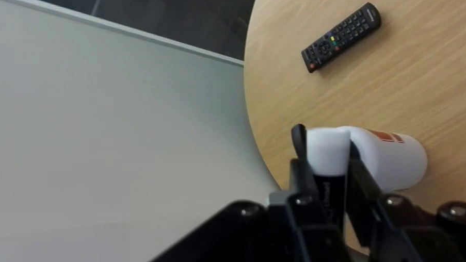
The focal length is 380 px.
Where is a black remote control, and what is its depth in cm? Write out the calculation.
Pixel: (363, 22)
Endpoints: (305, 64), (378, 11)
Apparent span = sqrt((378 - 305)^2 + (64 - 11)^2) = 90 px
True span: about 15.6 cm
Distance = focal length * true span / apparent span = 380 * 15.6 / 90 = 65.9 cm
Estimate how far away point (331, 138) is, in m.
0.157
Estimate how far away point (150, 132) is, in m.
0.721
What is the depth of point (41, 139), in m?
0.549
